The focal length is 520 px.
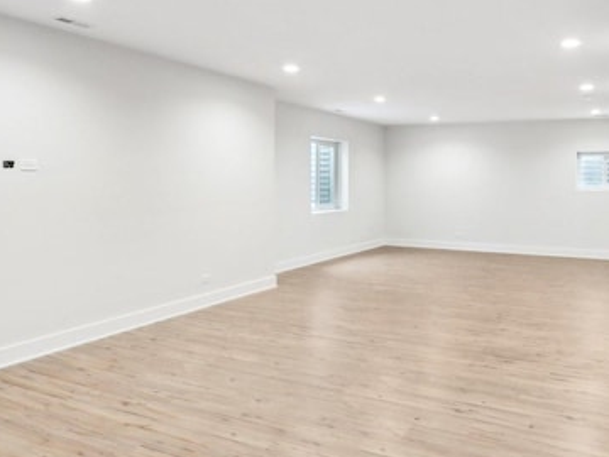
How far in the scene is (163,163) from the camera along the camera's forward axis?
512cm

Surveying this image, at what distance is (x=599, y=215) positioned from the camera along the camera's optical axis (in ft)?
27.0

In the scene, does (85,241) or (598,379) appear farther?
(85,241)

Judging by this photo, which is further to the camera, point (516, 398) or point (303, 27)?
point (303, 27)

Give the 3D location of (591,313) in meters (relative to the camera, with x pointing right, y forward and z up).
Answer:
(2.87, 4.91, -0.86)

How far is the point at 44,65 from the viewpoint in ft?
13.7

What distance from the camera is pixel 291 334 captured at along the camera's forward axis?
463cm

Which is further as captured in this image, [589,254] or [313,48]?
[589,254]

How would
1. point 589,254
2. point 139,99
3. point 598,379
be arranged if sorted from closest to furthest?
point 598,379
point 139,99
point 589,254

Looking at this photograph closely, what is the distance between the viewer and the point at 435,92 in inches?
243

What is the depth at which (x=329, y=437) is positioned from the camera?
2784 millimetres

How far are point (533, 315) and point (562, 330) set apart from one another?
0.56 metres

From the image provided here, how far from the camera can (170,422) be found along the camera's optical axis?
3.09 metres

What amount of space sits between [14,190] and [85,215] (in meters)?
0.57

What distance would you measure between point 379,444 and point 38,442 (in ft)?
5.63

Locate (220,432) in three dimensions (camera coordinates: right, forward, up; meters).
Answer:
(-0.41, 2.93, -1.05)

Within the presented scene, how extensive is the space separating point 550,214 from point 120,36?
7.40 meters

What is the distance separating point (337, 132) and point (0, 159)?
5602mm

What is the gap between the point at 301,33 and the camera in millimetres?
3922

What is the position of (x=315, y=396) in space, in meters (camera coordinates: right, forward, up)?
(0.09, 3.30, -1.02)

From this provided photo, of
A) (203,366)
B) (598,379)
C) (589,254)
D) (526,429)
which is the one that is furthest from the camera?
(589,254)

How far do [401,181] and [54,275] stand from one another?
703cm

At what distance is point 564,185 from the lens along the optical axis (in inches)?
335
